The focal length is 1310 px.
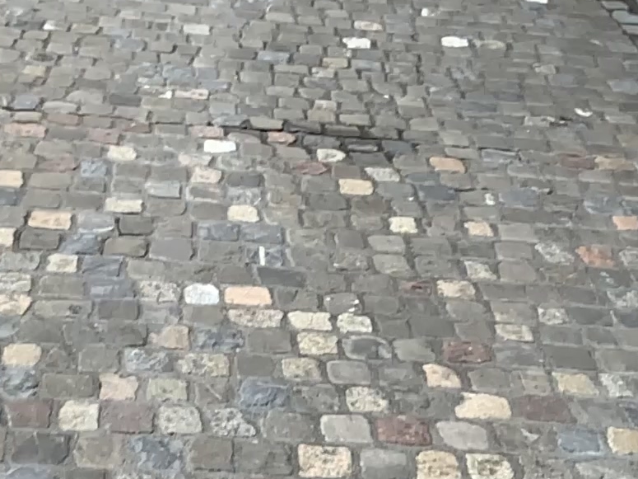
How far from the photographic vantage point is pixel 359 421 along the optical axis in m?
2.49

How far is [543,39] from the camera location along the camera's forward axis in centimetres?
472

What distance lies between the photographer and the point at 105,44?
13.4 feet

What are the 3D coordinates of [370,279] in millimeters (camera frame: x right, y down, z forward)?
(117, 92, 2985)

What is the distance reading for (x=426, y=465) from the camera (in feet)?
7.85

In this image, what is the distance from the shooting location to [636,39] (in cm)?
486

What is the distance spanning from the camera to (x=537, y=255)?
319cm

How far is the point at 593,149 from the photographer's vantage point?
3.83 metres

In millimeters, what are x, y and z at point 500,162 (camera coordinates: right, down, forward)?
(495, -210, 3666)

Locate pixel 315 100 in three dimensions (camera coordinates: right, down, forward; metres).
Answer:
(-0.01, -0.41, 3.90)

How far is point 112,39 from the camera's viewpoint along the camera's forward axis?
13.5 feet

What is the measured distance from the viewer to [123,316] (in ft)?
8.93
